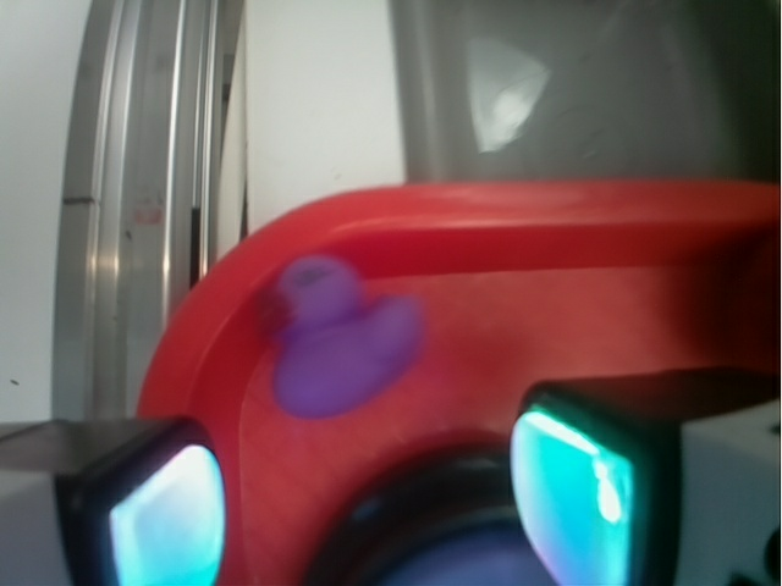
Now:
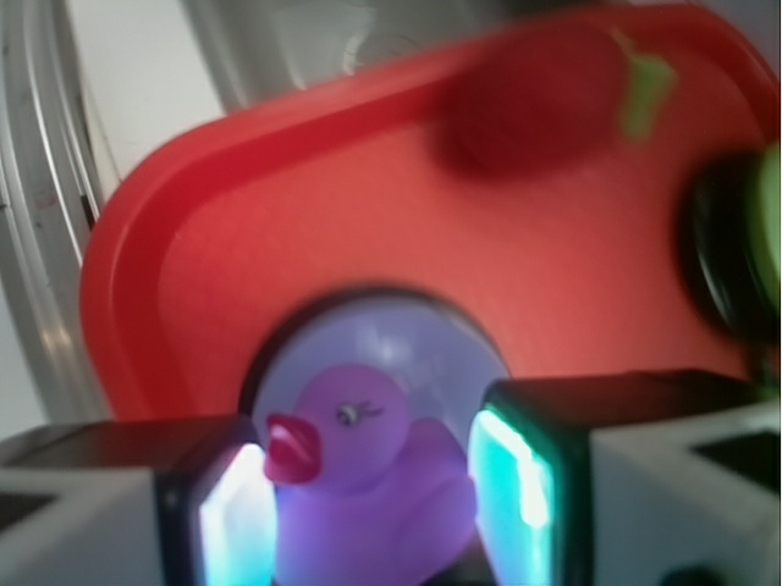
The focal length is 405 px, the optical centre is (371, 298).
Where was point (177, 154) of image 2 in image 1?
[338, 210]
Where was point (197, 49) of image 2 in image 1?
[389, 71]
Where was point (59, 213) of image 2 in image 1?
[160, 224]
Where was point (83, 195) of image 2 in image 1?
[196, 208]
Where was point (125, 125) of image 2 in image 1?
[273, 137]
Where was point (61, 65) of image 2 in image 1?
[218, 37]
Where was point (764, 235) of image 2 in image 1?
out of view
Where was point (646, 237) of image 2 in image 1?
out of view
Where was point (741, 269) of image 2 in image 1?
out of view
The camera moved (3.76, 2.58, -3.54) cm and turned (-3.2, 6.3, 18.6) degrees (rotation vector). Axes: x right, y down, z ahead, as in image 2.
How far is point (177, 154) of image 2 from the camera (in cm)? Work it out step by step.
Same point in image 1: (338, 210)
Lens distortion: small
Without the rotation = (338, 210) rotated by (3.2, -6.3, -18.6) degrees = (261, 207)
Shift in x = 261 - 177 = 84 px
Pixels from centre = 261 - 371 = -110 px
Depth = (focal length * move right - pixels from centre * move ahead) / shift = (405 * 3.76 - (-110) * (-3.54)) / 84 = (1522.8 - 389.4) / 84 = 1133.4 / 84 = 13.5 cm
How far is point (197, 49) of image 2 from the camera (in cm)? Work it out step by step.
Same point in image 1: (389, 71)
Lens distortion: too large to triangulate
Depth ~ 15.3 cm
